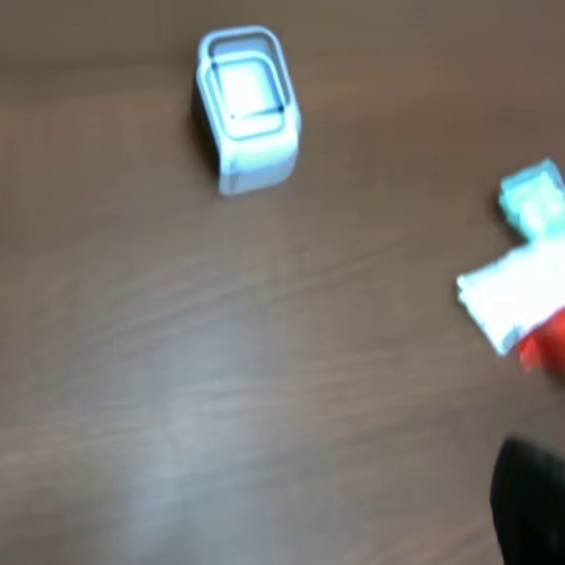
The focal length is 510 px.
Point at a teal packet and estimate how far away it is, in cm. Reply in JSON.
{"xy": [535, 204], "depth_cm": 57.2}
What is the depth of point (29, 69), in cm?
58.7
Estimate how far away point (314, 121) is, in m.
0.619
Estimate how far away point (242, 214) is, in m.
0.547
